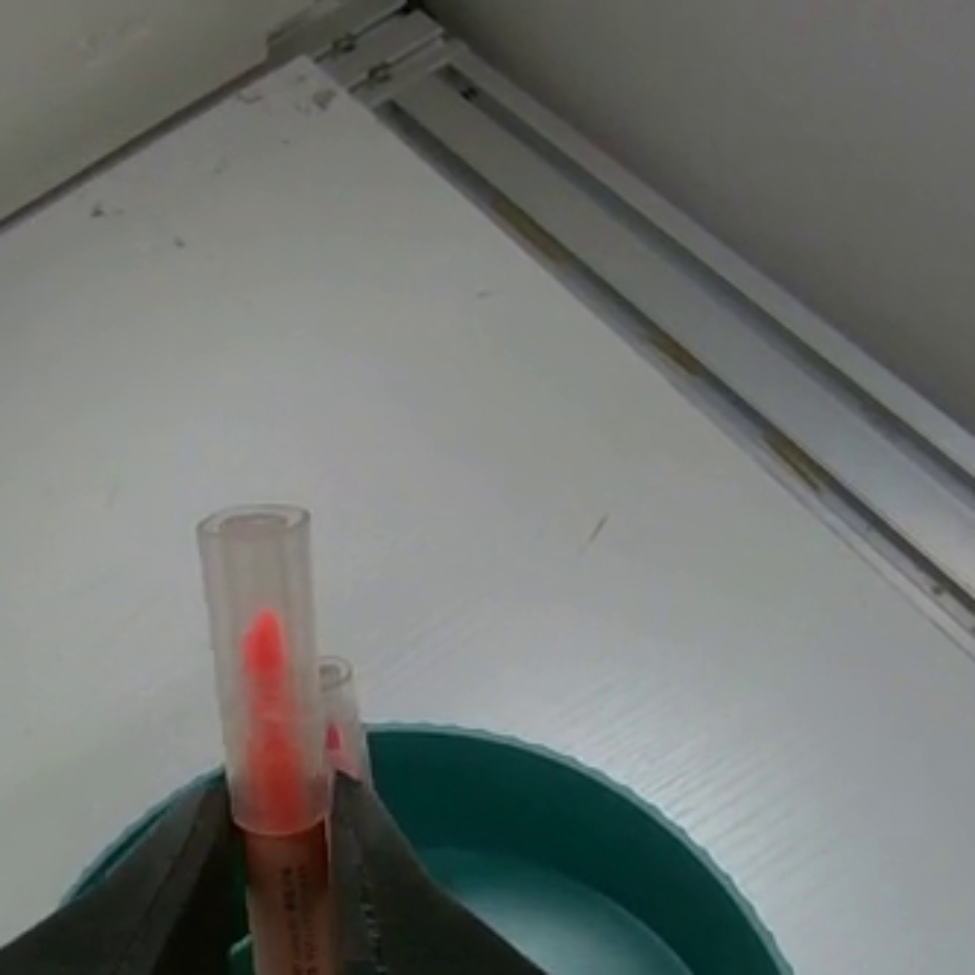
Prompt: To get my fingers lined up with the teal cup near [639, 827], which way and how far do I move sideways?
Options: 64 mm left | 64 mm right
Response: 64 mm right

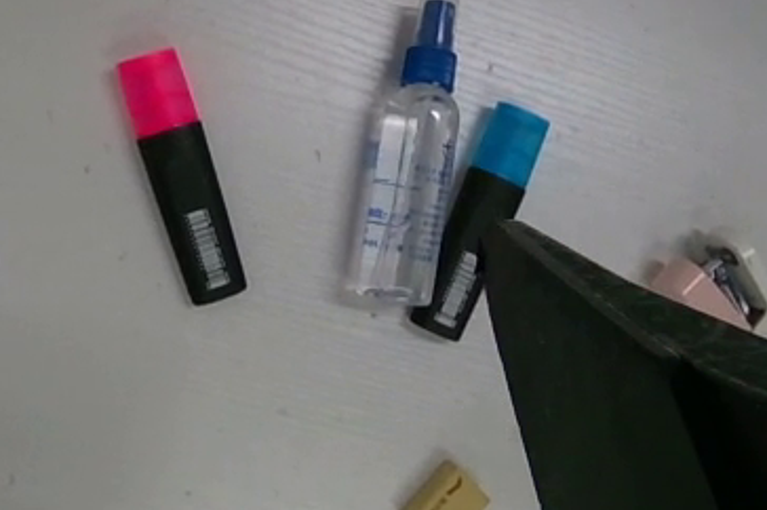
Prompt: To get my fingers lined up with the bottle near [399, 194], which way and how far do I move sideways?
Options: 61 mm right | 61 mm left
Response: 61 mm right

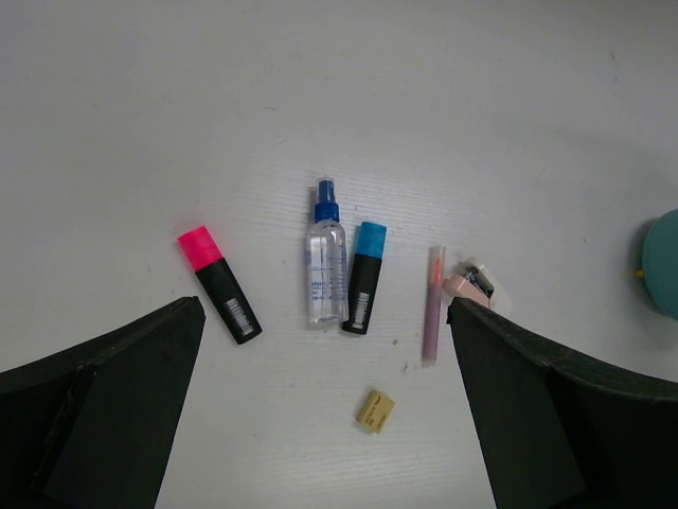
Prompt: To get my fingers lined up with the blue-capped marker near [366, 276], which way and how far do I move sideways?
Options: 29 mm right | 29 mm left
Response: 29 mm right

